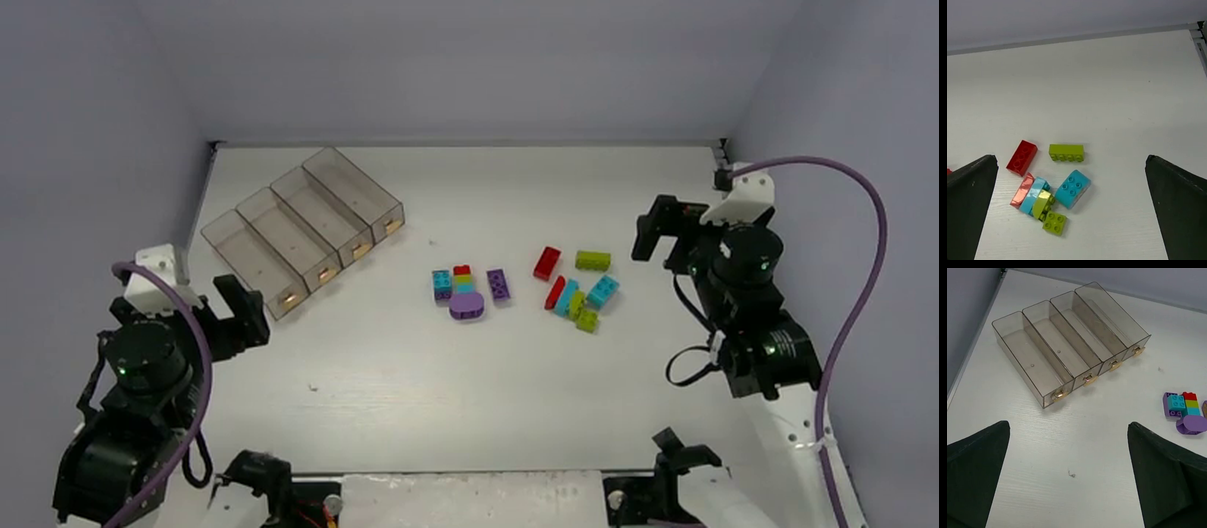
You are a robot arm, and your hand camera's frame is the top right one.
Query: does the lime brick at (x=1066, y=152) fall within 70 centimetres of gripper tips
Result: Yes.
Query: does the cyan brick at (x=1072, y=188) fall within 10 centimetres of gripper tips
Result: No.
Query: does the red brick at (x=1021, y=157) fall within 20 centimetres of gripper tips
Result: No.
